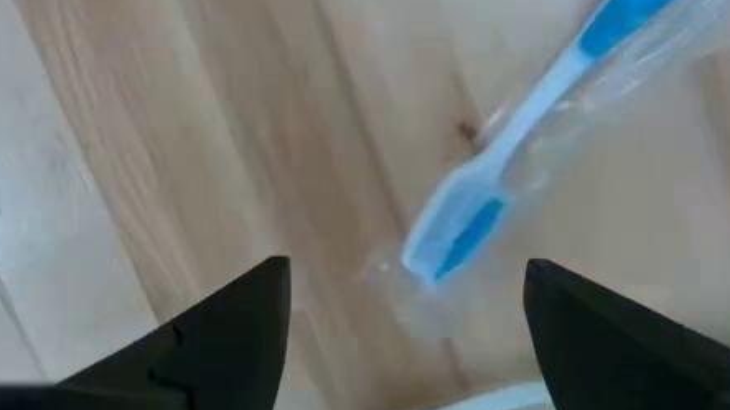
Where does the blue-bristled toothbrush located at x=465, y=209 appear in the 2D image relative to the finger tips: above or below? Above
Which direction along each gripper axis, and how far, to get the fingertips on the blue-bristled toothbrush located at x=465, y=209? Right: 0.6 inches, then up: 0.2 inches, then forward: 0.9 inches
